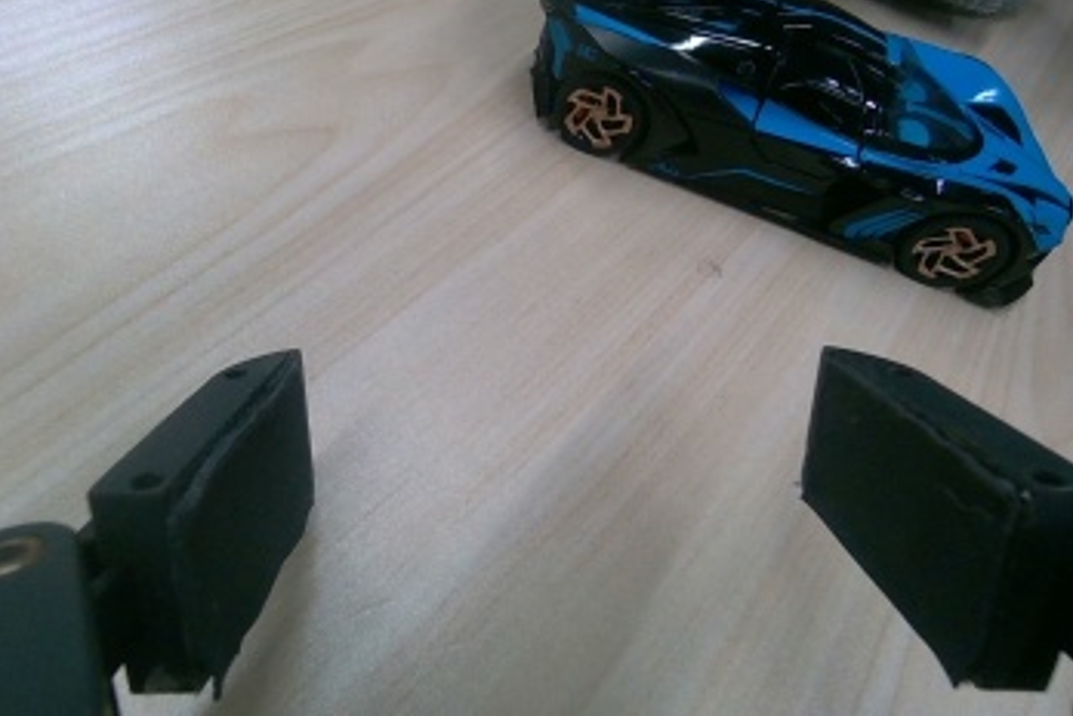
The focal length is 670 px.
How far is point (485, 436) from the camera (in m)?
0.124
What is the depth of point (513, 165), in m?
0.165
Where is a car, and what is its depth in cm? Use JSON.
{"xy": [713, 78], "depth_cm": 15.3}
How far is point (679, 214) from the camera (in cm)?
16.7
